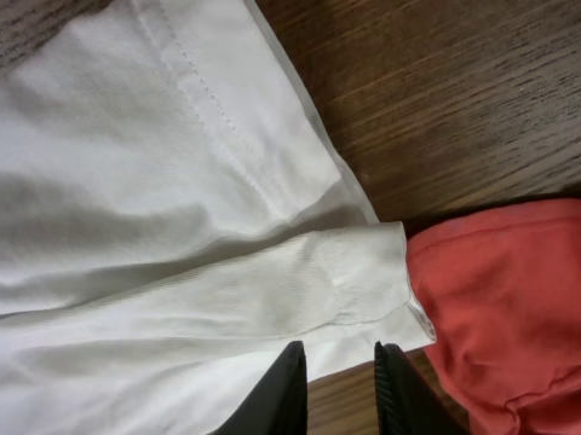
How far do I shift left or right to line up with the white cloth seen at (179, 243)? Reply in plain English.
I need to move sideways to line up with the white cloth seen at (179, 243), and the move is 55 millimeters to the left.

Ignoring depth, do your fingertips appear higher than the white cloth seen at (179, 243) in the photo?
No.

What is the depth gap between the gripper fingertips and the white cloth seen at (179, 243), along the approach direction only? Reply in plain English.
Only counting the approach direction, the white cloth seen at (179, 243) is forward of the fingertip plane by 39 millimeters.

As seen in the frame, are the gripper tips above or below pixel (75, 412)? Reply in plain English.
The gripper tips appear above pixel (75, 412) in the frame.

